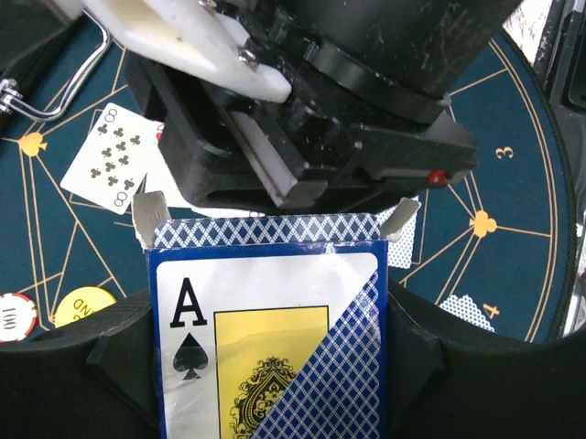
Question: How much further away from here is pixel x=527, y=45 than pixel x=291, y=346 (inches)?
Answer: I'd say 10.3 inches.

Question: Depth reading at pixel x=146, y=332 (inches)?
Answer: I'd say 3.5 inches.

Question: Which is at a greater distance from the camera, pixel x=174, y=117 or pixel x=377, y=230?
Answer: I think pixel x=377, y=230.

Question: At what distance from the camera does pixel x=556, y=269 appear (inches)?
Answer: 12.6 inches from the camera.

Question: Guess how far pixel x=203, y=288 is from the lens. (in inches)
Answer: It's roughly 3.8 inches from the lens.

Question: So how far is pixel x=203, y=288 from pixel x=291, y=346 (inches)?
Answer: Around 1.1 inches.

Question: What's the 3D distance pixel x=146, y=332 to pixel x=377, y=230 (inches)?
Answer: 2.6 inches

